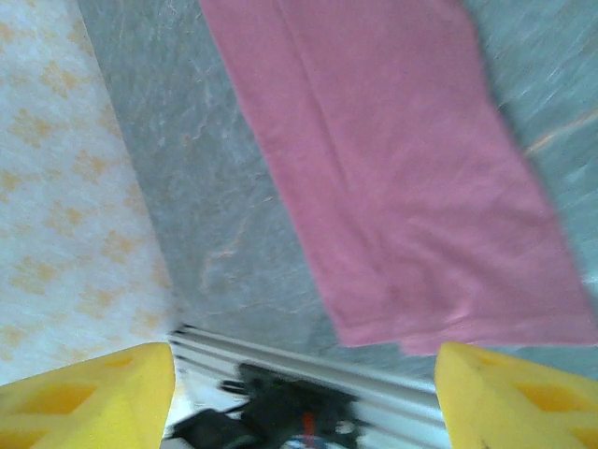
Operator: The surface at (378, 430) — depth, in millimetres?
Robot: 370
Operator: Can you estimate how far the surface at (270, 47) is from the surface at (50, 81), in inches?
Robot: 17.9
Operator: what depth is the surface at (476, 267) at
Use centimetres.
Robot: 25.2
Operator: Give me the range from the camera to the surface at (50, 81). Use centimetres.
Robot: 56.9
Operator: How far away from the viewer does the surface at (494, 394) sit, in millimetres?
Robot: 66
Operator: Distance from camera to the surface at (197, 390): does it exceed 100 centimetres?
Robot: no
